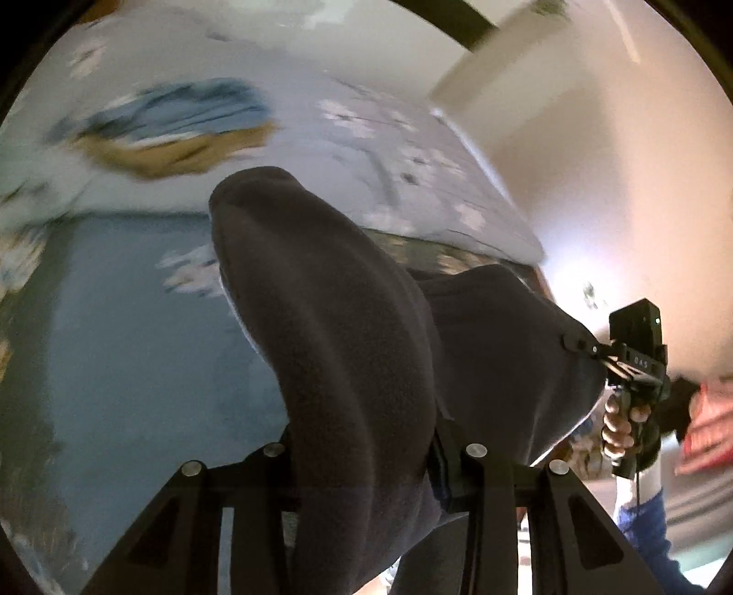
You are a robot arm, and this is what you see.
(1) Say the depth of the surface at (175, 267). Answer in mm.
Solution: 350 millimetres
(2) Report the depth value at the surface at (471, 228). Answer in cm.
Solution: 75.4 centimetres
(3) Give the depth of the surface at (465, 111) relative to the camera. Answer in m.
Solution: 2.352 metres
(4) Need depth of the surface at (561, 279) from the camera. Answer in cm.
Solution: 182.1 centimetres
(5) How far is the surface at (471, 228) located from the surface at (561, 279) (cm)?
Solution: 161.4 centimetres
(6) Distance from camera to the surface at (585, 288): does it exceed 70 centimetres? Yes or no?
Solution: Yes
